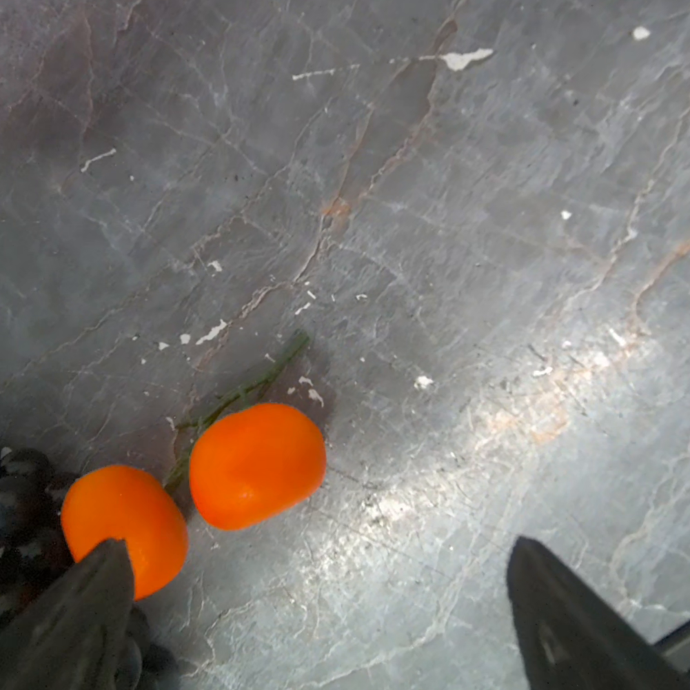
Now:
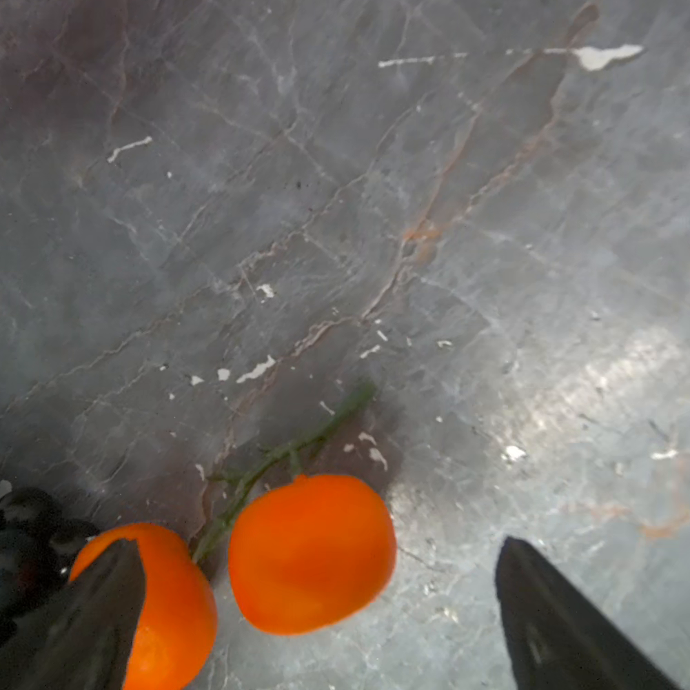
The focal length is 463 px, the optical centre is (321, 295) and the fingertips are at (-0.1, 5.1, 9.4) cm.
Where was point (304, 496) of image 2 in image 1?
[247, 415]
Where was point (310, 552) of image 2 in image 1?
[250, 455]
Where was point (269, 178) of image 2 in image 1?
[212, 174]
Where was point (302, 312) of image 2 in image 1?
[246, 281]
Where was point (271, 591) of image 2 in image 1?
[222, 489]
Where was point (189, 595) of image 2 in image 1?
[161, 511]
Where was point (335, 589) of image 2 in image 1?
[272, 484]
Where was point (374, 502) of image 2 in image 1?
[305, 420]
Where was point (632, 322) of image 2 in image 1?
[506, 265]
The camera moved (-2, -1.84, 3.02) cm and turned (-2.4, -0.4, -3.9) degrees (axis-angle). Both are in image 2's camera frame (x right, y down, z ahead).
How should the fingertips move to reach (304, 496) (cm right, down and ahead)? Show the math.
Match in image 1: (247, 415)
Lens distortion: small
Corrected for the turn = (247, 415) rotated by (2.4, 0.4, 3.9) degrees = (244, 389)
Shift in y = 389 - 496 = -107 px
Pixels from centre = 389 - 295 = 94 px
Depth = (focal length * move down - pixels from centre * move ahead) / shift = (463 * (-1.84) - 94 * 3.02) / (-107) = (-851.92 - 283.88) / (-107) = -1135.8 / (-107) = 10.6 cm
Right of the camera ~ -0.4 cm
Down from the camera ~ 4.3 cm
From the fingertips = (right, down, depth) - fingertips = (-0.4, 4.3, 10.6) - (-0.1, 5.1, 9.4) = (-0.3, -0.8, 1.2) cm
Would closing now pinch that exact spot? maybe
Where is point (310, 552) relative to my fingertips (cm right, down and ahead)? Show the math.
Match in image 1: (250, 455)
Lens distortion: small
Corrected for the turn = (250, 455) rotated by (2.4, 0.4, 3.9) degrees = (244, 428)
Shift in y = 428 - 552 = -124 px
Pixels from centre = 428 - 295 = 133 px
Depth = (focal length * move down - pixels from centre * move ahead) / shift = (463 * (-1.84) - 133 * 3.02) / (-124) = (-851.92 - 401.66) / (-124) = -1253.58 / (-124) = 10.1 cm
Right of the camera ~ -0.2 cm
Down from the camera ~ 5.2 cm
From the fingertips = (right, down, depth) - fingertips = (-0.2, 5.2, 10.1) - (-0.1, 5.1, 9.4) = (-0.1, 0.1, 0.7) cm
Would closing now pinch that exact spot? maybe
